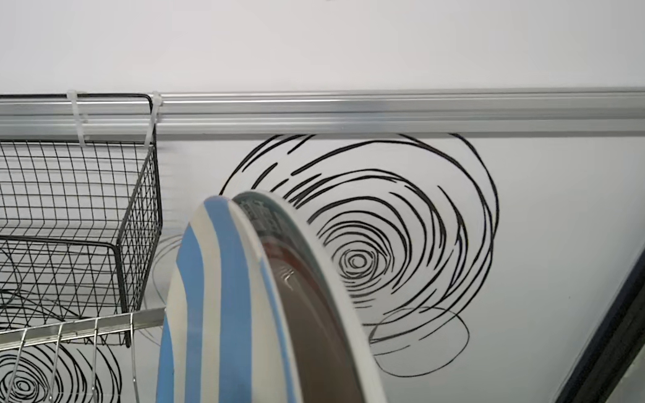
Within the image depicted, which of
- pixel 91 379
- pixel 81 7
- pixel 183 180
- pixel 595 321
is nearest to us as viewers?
pixel 81 7

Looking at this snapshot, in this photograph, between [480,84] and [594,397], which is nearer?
[480,84]

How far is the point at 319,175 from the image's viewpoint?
0.448 m

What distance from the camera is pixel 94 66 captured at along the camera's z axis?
1.148 feet

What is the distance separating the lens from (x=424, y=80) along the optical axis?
417 mm

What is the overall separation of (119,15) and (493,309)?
519 mm

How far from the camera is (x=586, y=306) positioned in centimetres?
57.9

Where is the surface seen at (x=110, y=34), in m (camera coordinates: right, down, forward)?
(-0.190, -0.141, 0.342)

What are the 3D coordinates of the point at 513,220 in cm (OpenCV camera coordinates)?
(19.4, 2.1, 50.9)

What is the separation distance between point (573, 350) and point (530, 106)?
0.344 meters

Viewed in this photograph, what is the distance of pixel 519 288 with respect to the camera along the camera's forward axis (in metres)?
0.555

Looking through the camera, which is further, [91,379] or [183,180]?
[91,379]

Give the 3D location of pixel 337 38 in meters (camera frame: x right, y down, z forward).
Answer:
(0.008, -0.133, 0.384)

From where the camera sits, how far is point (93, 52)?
1.130ft

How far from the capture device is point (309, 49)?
38.3 cm

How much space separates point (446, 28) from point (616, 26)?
139 millimetres

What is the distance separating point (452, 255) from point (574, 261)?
13.3 cm

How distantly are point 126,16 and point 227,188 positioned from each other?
183 millimetres

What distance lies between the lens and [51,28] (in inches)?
12.93

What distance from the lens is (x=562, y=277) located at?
554mm

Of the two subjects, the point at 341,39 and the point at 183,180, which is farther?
the point at 183,180

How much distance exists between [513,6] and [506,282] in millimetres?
287

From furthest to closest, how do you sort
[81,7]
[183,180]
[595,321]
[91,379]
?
[595,321] → [91,379] → [183,180] → [81,7]
